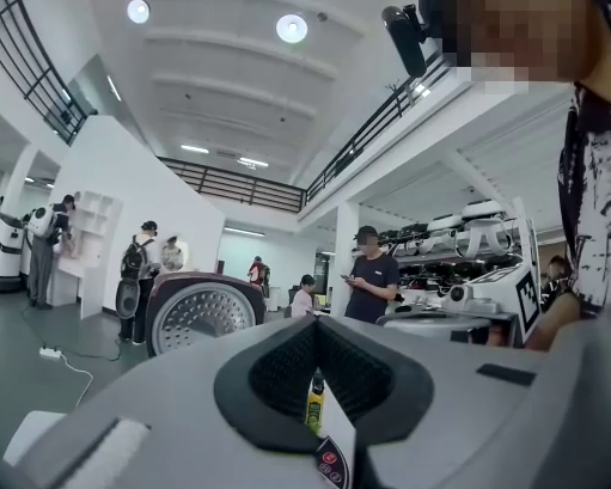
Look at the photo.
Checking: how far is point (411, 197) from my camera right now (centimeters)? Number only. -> 269.0
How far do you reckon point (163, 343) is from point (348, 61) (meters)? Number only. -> 5.556
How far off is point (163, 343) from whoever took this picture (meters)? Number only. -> 0.294
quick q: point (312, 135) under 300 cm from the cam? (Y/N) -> N.
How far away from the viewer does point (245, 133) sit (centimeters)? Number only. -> 588.0
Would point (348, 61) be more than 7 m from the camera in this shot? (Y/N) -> N.
